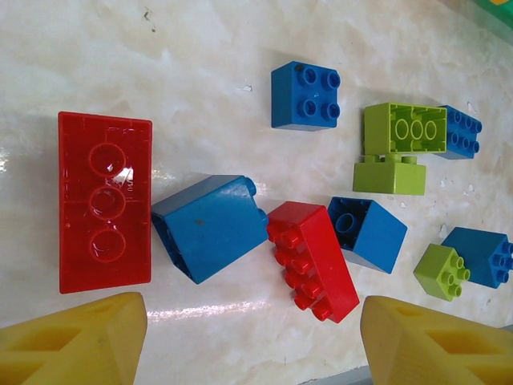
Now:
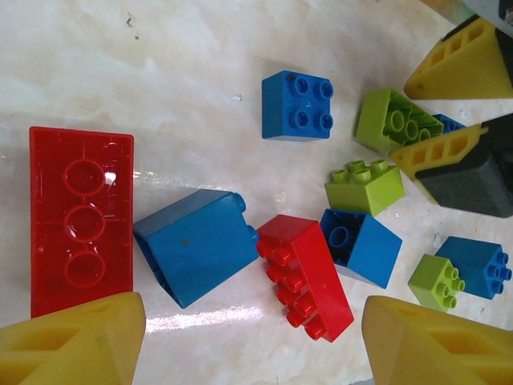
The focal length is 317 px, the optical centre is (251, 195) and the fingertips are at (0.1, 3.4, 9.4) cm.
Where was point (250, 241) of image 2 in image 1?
[260, 223]
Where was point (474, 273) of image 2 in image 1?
[480, 263]
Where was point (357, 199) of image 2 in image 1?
[363, 186]
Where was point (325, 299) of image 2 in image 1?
[331, 281]
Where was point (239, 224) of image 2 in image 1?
[250, 206]
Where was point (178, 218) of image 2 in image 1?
[193, 199]
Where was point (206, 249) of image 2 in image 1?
[219, 229]
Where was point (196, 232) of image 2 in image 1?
[210, 212]
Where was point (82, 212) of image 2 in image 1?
[105, 193]
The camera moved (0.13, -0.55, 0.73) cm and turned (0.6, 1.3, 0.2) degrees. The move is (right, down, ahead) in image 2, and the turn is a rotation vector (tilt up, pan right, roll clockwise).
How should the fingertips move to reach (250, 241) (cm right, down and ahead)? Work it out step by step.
Match in image 1: (260, 223)
Lens distortion: small, but the shift is too small to rely on once the turn is undone
Depth: about 13.3 cm
Right of the camera = (x - centre x) * depth / focal length = (250 - 251) * 13.3 / 317 = 0.0 cm
Down from the camera = (y - centre y) * depth / focal length = (241 - 195) * 13.3 / 317 = 1.9 cm
Offset = (right, down, depth) - fingertips = (0.0, 1.9, 13.3) - (0.1, 3.4, 9.4) = (-0.1, -1.5, 3.9) cm
Is that point where the fingertips would close? no
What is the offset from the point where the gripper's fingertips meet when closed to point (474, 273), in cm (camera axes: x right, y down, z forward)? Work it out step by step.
Match in image 1: (480, 263)
Lens distortion: small
Corrected for the turn = (480, 263) rotated by (-0.6, -1.3, -0.2) degrees = (470, 265)
Parallax in y = 265 - 273 = -8 px, too small to triangulate
Depth: about 24.0 cm
Right of the camera: about 17.2 cm
Down from the camera: about 6.1 cm
Offset = (right, down, depth) - fingertips = (17.2, 6.1, 24.0) - (0.1, 3.4, 9.4) = (17.1, 2.7, 14.6) cm
Is that point where the fingertips would close? no
